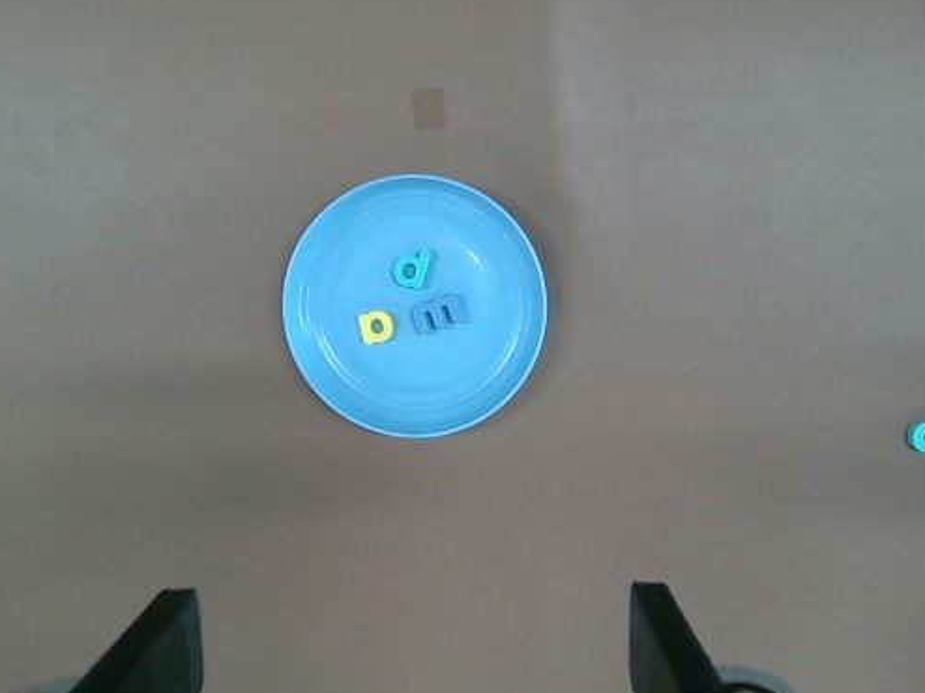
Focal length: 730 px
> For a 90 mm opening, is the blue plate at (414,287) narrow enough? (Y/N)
N.
